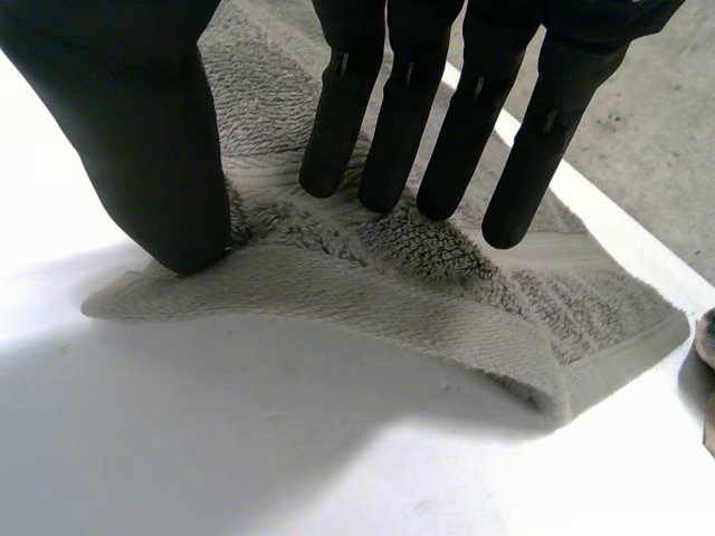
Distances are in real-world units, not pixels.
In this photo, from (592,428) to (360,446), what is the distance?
0.382 feet

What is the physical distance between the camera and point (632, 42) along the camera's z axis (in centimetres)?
54.0

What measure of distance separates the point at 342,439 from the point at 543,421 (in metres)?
0.095

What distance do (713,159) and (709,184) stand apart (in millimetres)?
30

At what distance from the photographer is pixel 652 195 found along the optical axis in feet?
1.846

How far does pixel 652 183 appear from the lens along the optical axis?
0.560m

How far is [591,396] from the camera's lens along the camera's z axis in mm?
211

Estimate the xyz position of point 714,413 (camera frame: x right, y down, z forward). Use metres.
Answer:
(0.193, 0.080, 0.234)

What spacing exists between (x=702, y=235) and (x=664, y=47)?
23.2cm

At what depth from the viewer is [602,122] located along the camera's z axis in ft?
1.899

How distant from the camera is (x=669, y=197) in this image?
55.2 cm

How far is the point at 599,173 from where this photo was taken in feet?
1.949

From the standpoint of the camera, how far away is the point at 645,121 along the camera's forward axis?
55.1cm

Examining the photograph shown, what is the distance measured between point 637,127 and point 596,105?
5.9cm

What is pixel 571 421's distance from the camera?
0.652 feet

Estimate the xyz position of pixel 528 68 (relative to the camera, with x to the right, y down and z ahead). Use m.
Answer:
(0.247, -0.276, 0.616)

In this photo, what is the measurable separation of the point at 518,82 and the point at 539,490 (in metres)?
0.599

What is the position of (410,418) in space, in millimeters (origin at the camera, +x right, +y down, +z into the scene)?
(22, 60, 172)
